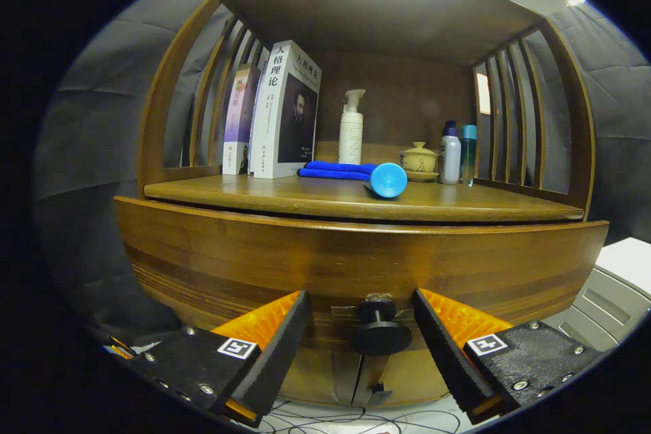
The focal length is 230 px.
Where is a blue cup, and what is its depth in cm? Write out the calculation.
Location: (388, 180)
Edge pixels: (374, 169), (403, 191)
Apparent size = √((403 − 374)² + (191 − 169)²) = 36 px
Real size ≈ 3.2 cm
Distance = focal length × real size ÷ apparent size = 230 × 3.2 ÷ 36 = 20.4 cm
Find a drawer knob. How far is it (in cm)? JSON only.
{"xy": [381, 328], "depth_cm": 11.0}
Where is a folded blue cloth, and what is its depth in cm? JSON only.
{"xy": [337, 167], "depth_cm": 36.7}
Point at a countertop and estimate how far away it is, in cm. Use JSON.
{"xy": [351, 200], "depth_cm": 18.1}
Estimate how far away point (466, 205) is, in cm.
18.4
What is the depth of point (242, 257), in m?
0.145
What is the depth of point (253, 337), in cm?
8.3
